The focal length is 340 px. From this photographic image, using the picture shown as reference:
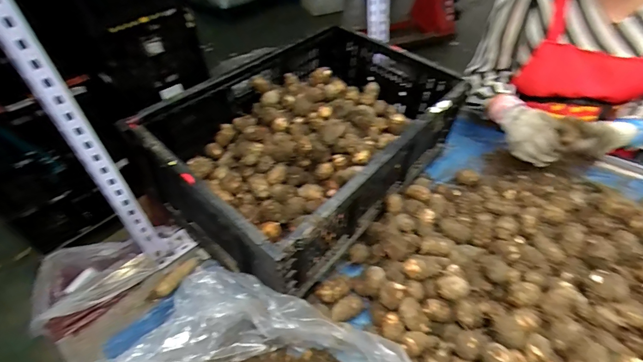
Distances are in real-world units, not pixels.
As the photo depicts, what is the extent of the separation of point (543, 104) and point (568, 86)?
0.218 feet

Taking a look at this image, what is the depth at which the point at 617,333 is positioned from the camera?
1.701 ft

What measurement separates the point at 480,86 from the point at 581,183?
0.318m

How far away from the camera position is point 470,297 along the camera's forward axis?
0.540 meters

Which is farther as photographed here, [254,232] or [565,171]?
[565,171]

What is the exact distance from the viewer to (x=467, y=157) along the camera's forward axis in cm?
90.2

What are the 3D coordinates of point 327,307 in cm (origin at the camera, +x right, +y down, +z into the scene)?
(1.1, 22.3, 60.5)

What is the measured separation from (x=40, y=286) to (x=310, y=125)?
0.725 m

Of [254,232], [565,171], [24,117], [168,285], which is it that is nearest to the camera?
[254,232]

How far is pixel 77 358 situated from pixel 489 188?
84.8 cm

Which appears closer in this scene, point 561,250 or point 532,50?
point 561,250

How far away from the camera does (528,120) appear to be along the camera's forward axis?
72.6cm

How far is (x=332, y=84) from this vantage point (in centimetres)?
86.9

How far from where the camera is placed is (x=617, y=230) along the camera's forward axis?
0.605m

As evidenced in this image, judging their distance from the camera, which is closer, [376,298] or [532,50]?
[376,298]

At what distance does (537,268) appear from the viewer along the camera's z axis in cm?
57.9

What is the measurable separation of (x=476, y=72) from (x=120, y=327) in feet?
3.178

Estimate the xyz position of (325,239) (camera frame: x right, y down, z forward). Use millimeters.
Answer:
(8, 100, 589)

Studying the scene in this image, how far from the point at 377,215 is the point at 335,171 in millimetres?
132

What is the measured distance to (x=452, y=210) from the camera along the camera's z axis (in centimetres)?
73.4

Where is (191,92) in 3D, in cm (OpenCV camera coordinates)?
(-26.5, -18.0, 69.5)

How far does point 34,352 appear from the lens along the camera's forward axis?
59.89 inches

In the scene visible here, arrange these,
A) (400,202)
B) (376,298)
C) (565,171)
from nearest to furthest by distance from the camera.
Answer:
(376,298), (400,202), (565,171)
